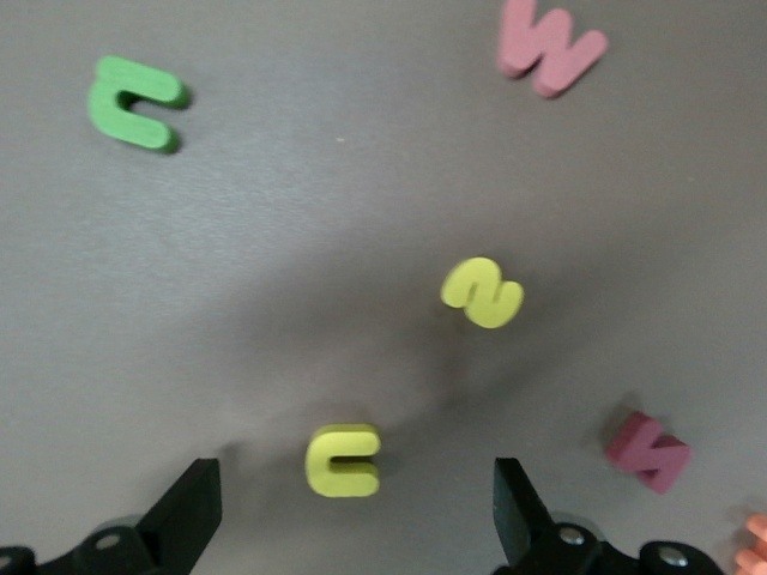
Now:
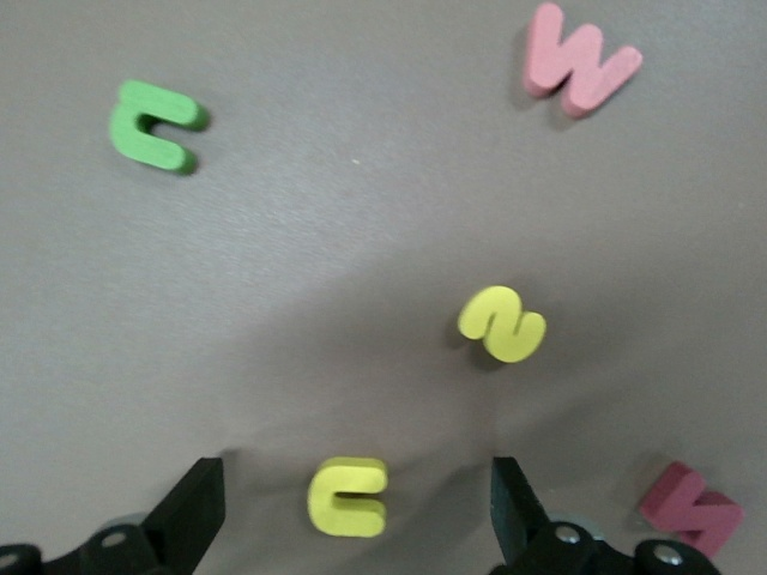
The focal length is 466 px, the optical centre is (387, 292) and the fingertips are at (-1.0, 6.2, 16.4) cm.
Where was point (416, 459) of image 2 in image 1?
[406, 420]
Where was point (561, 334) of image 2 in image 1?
[536, 301]
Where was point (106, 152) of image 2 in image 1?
[84, 130]
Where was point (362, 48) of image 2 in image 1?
[343, 27]
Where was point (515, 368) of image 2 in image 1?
[495, 332]
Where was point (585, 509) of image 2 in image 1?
[558, 458]
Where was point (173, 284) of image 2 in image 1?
[160, 264]
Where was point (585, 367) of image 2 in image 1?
[557, 330]
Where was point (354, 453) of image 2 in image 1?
[347, 419]
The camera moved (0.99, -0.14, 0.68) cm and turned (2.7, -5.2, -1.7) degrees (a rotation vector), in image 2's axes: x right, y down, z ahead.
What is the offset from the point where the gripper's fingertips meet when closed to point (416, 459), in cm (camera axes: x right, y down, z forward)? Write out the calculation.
Match in image 1: (406, 420)
Lens distortion: small
Without the rotation = (406, 420) rotated by (-2.7, 5.2, 1.7) degrees = (445, 446)
Shift in x = 445 - 416 = 29 px
Pixels from centre = 445 - 387 = 58 px
Depth = (focal length · move right - pixels from centre · move ahead) / shift = (466 · 0.99 - 58 · 0.68) / 29 = (461.34 - 39.44) / 29 = 421.9 / 29 = 14.5 cm
Right of the camera = (x - centre x) · depth / focal length = (416 - 387) · 14.5 / 466 = 0.9 cm
Down from the camera = (y - centre y) · depth / focal length = (459 - 292) · 14.5 / 466 = 5.2 cm
Offset = (right, down, depth) - fingertips = (0.9, 5.2, 14.5) - (-1.0, 6.2, 16.4) = (1.9, -1.0, -1.9) cm
Would closing now pinch that exact spot? maybe
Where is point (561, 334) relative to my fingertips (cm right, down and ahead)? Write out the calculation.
Match in image 1: (536, 301)
Lens distortion: small
Without the rotation = (536, 301) rotated by (-2.7, 5.2, 1.7) degrees = (584, 329)
Shift in x = 584 - 561 = 23 px
Pixels from centre = 584 - 387 = 197 px
Depth = (focal length · move right - pixels from centre · move ahead) / shift = (466 · 0.99 - 197 · 0.68) / 23 = (461.34 - 133.96) / 23 = 327.38 / 23 = 14.2 cm
Right of the camera = (x - centre x) · depth / focal length = (561 - 387) · 14.2 / 466 = 5.3 cm
Down from the camera = (y - centre y) · depth / focal length = (334 - 292) · 14.2 / 466 = 1.3 cm
Offset = (right, down, depth) - fingertips = (5.3, 1.3, 14.2) - (-1.0, 6.2, 16.4) = (6.3, -4.9, -2.2) cm
Would closing now pinch that exact spot? no
